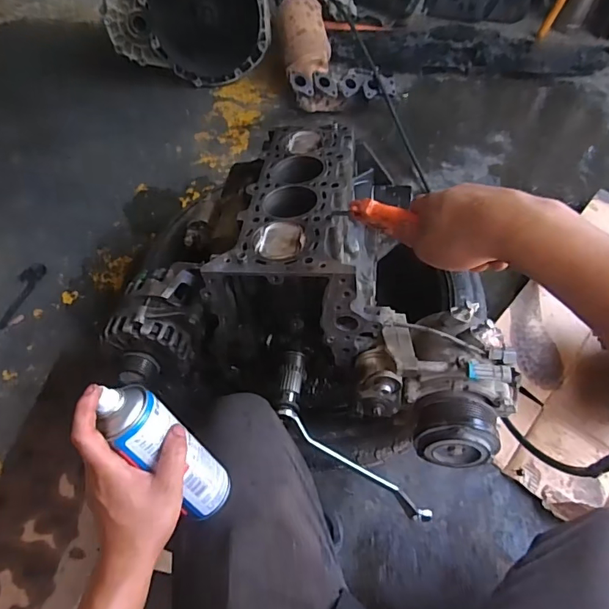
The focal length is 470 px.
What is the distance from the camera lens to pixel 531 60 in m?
1.577

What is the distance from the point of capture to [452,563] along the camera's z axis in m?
0.754

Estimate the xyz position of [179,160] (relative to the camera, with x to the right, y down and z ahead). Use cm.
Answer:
(-33.3, -38.1, 125.9)

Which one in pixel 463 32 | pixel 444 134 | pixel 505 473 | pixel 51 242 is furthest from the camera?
pixel 463 32

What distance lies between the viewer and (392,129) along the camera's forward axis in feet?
4.389

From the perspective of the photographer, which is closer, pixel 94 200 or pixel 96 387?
pixel 96 387

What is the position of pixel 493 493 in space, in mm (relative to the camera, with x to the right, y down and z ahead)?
(323, 325, 814)

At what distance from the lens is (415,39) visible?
61.92 inches

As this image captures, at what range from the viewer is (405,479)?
2.692 ft

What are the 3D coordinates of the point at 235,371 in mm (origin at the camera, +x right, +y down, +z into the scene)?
(-111, 107, 751)

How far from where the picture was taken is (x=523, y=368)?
92.1cm

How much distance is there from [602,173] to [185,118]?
1.126 metres

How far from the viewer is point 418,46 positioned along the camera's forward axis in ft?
5.046

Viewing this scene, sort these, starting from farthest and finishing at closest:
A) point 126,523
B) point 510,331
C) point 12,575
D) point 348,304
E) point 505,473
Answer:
point 510,331
point 505,473
point 12,575
point 348,304
point 126,523

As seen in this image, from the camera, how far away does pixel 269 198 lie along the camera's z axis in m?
0.667

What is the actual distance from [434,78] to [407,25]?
257 millimetres

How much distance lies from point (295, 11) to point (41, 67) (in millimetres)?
793

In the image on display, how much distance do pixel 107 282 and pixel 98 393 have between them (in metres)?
0.674

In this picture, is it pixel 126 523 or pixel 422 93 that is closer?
pixel 126 523

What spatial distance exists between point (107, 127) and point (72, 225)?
358 millimetres

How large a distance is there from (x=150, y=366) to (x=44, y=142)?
0.956 meters

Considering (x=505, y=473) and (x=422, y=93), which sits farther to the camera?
(x=422, y=93)

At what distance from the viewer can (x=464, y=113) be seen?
4.853 feet
